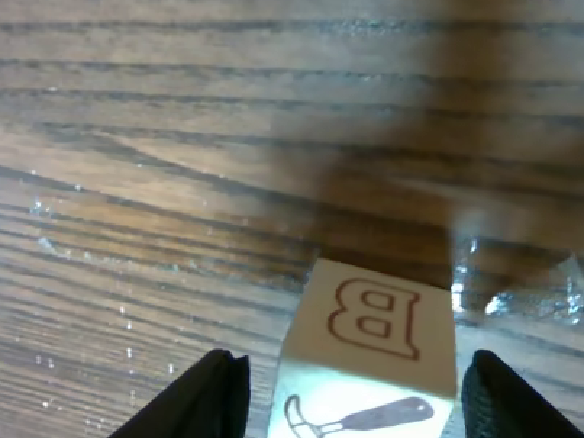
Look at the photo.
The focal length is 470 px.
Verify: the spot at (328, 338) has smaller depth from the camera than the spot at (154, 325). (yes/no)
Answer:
yes
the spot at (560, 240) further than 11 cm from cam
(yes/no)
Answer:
no
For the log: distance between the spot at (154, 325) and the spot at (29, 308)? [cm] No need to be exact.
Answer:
approximately 4 cm
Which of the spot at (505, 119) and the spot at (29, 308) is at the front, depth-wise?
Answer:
the spot at (505, 119)
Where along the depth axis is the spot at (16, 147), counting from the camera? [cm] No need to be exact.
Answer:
approximately 12 cm
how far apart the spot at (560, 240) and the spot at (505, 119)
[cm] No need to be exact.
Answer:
approximately 3 cm
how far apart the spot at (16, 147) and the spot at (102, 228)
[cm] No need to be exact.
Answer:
approximately 3 cm
